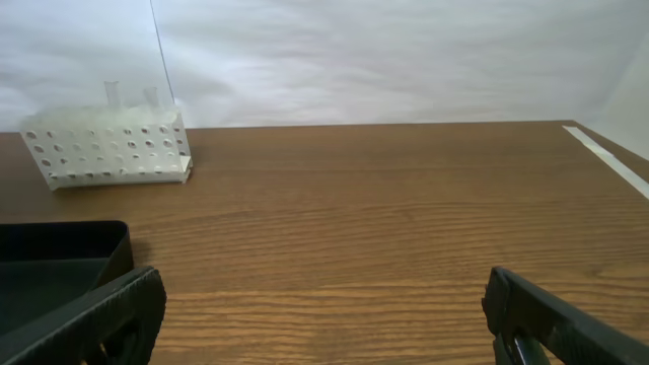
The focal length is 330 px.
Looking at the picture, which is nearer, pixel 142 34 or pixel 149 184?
pixel 149 184

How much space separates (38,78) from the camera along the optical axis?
54.4 cm

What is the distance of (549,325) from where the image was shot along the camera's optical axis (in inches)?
2.75

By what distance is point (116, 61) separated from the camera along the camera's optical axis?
1.766 ft

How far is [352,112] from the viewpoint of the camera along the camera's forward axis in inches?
24.47

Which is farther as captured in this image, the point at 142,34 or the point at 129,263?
the point at 142,34

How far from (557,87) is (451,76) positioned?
0.216 meters

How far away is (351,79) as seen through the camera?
0.586 metres

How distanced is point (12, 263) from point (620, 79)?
96.3 cm

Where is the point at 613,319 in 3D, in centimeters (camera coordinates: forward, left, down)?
(28.2, -24.7, 11.5)

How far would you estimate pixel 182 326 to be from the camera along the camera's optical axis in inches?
10.63

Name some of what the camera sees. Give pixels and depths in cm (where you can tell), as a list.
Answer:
- pale strip [608,157]: 53.5 cm
- clear tube [113,95]
- white wall [407,61]: 57.5 cm

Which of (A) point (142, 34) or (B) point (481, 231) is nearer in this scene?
(B) point (481, 231)

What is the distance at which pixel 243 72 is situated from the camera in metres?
0.565

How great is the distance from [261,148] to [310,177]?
0.411ft

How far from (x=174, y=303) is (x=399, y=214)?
0.846 feet

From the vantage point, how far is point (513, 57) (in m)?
0.586

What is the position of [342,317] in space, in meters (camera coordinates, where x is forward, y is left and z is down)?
(0.280, -0.015, 0.112)
